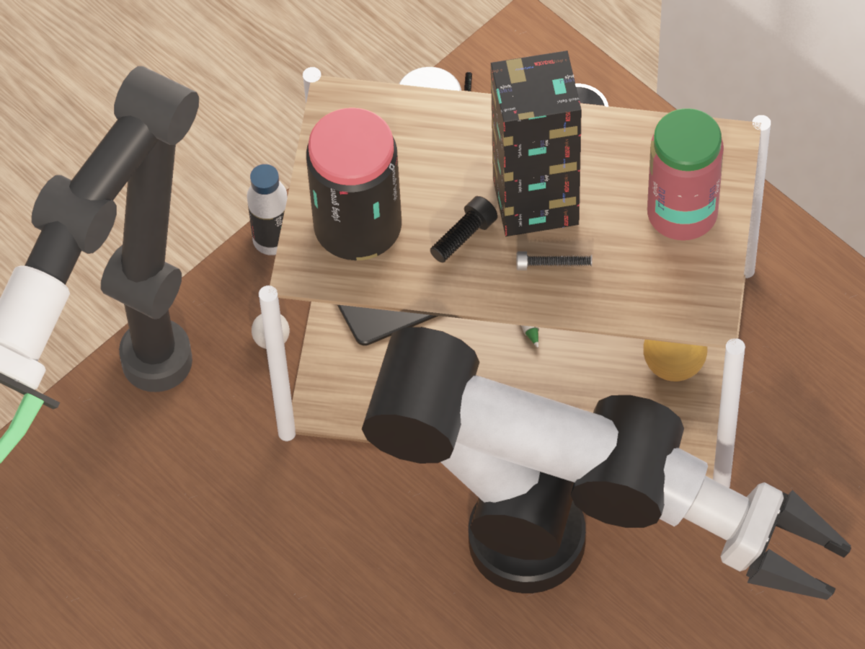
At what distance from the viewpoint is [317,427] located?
3478 mm

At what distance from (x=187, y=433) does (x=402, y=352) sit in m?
0.390

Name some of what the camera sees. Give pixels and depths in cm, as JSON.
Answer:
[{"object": "bottle", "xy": [266, 208], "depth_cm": 351.5}, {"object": "box", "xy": [535, 143], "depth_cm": 312.9}]

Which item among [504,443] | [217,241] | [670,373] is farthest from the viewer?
[217,241]

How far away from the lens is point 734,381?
10.613 feet

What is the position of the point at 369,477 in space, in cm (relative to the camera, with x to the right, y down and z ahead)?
(-6.5, 15.8, 345.4)

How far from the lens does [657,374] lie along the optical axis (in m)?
3.468

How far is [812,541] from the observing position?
3306 mm

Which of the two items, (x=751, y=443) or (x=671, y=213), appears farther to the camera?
(x=751, y=443)

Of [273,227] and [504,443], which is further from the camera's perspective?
[273,227]

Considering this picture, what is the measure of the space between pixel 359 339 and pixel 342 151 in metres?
0.420

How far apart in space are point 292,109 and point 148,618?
123.0cm

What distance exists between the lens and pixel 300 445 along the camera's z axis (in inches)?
136.81

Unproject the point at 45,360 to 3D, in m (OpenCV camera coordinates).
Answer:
(-0.493, 0.046, 4.273)

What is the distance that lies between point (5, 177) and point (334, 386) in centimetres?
105.4

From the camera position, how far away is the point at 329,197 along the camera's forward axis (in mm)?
3159

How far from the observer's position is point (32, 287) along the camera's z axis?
318.7cm

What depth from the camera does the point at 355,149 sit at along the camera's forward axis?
3.142 m
